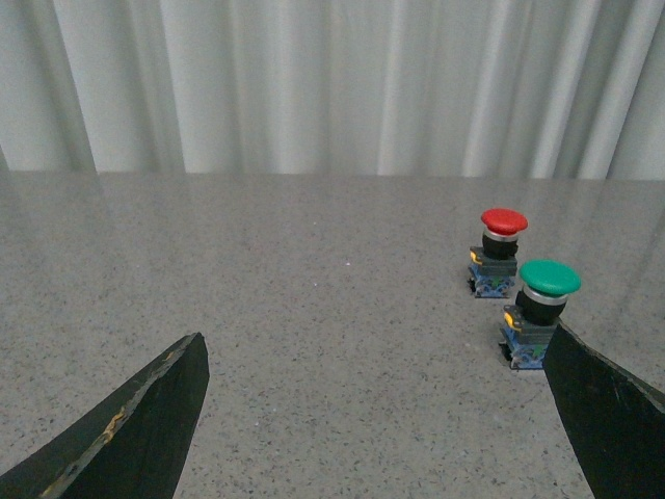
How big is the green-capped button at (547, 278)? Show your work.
Real size: about 3.6 cm
Edges: (522, 278), (579, 278)
Size in the image = 579 - 522 = 57 px
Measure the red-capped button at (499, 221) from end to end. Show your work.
Real size: about 3.6 cm
Edges: (483, 221), (527, 221)
Size in the image = 527 - 483 = 44 px
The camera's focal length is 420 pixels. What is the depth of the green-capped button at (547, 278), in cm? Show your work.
Depth = focal length * real size / size in the image = 420 * 3.6 / 57 = 26.5 cm
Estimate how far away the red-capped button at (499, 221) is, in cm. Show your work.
Depth = focal length * real size / size in the image = 420 * 3.6 / 44 = 34.4 cm
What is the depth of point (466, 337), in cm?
33.3
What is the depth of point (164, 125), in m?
0.675
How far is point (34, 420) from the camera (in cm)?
26.0
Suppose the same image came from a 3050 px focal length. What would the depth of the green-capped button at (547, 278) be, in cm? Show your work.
Depth = focal length * real size / size in the image = 3050 * 3.6 / 57 = 192.6 cm
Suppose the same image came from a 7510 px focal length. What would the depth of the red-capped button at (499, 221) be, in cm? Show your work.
Depth = focal length * real size / size in the image = 7510 * 3.6 / 44 = 614.5 cm
